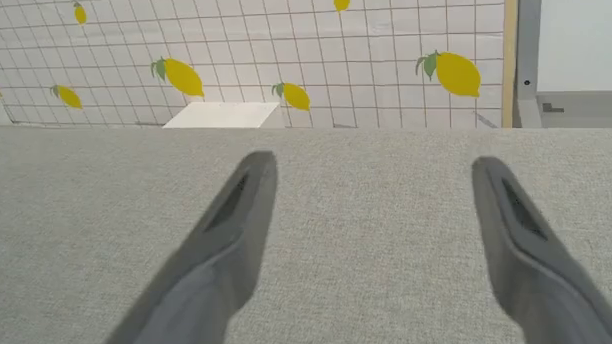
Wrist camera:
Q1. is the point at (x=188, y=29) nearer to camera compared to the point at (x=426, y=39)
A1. No.

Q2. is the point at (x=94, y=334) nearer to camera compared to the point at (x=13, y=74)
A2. Yes.

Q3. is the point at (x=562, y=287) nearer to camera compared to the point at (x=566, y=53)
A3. Yes.

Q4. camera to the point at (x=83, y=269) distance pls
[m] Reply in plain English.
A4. Maybe 0.352 m.

